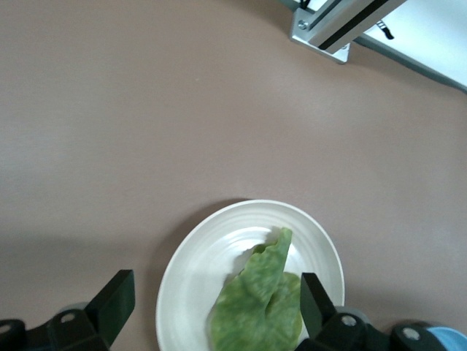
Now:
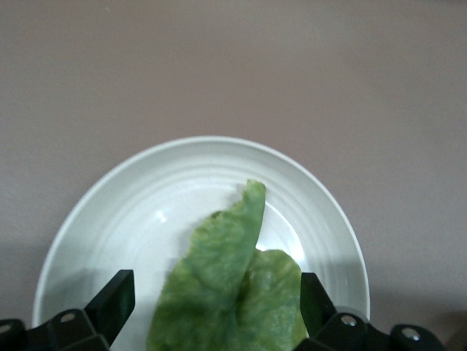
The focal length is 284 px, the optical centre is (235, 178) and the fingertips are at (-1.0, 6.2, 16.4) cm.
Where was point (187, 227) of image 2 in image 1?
[240, 253]
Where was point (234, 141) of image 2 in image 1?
[275, 203]
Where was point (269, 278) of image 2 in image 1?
[285, 291]
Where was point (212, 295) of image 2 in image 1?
[252, 300]
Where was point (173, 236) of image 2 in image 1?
[230, 259]
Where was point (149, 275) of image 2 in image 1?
[213, 283]
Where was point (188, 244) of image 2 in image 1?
[241, 267]
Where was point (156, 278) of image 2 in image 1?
[217, 285]
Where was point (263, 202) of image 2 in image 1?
[289, 243]
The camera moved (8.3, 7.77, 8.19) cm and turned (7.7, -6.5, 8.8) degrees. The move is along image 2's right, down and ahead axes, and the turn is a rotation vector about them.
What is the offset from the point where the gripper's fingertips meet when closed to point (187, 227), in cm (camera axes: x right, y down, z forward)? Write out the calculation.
In image 1: (240, 253)
Lens distortion: small
Without the rotation = (240, 253) rotated by (-7.7, 6.5, -8.8) degrees = (289, 292)
Disparity in x = 289 - 187 = 102 px
Pixels from centre = 289 - 235 = 54 px
Depth = (focal length * move right - pixels from centre * move ahead) / disparity = (284 * 8.3 - 54 * 8.19) / 102 = (2357.2 - 442.26) / 102 = 1914.94 / 102 = 18.8 cm
Right of the camera = (x - centre x) * depth / focal length = (187 - 235) * 18.8 / 284 = -3.2 cm
Down from the camera = (y - centre y) * depth / focal length = (227 - 178) * 18.8 / 284 = 3.2 cm
Offset = (right, down, depth) - fingertips = (-3.2, 3.2, 18.8) - (-1.0, 6.2, 16.4) = (-2.2, -3.0, 2.4) cm
Would the fingertips close on that exact spot? no
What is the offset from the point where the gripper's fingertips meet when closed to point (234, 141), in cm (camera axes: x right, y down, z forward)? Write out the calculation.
In image 1: (275, 203)
Lens distortion: small
Without the rotation = (275, 203) rotated by (-7.7, 6.5, -8.8) degrees = (316, 234)
Disparity in y = 234 - 141 = 93 px
Pixels from centre = 234 - 178 = 56 px
Depth = (focal length * move down - pixels from centre * move ahead) / disparity = (284 * 7.77 - 56 * 8.19) / 93 = (2206.68 - 458.64) / 93 = 1748.04 / 93 = 18.8 cm
Right of the camera = (x - centre x) * depth / focal length = (234 - 235) * 18.8 / 284 = -0.1 cm
Down from the camera = (y - centre y) * depth / focal length = (141 - 178) * 18.8 / 284 = -2.4 cm
Offset = (right, down, depth) - fingertips = (-0.1, -2.4, 18.8) - (-1.0, 6.2, 16.4) = (0.9, -8.6, 2.4) cm
Would the fingertips close on that exact spot? no
